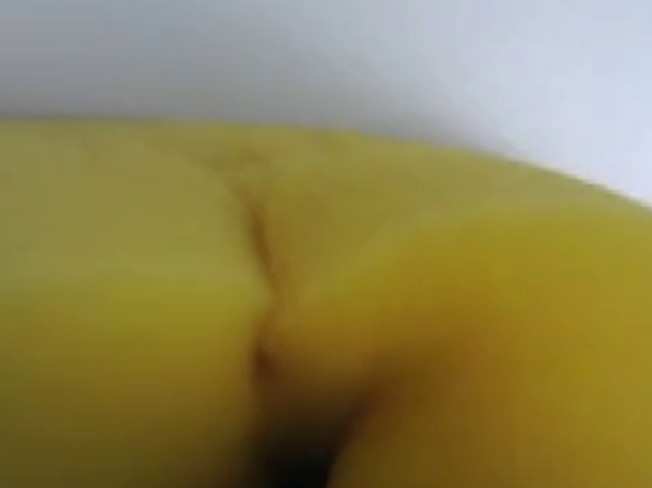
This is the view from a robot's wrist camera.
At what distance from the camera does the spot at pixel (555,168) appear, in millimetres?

Approx. 138 millimetres

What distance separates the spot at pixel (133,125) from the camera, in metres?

Approx. 0.125 metres

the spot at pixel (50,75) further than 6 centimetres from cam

Yes

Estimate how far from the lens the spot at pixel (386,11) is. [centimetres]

Approx. 12.9 centimetres

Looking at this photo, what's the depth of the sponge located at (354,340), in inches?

Approx. 4.0 inches

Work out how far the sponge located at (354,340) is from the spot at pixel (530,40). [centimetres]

Approx. 5.4 centimetres

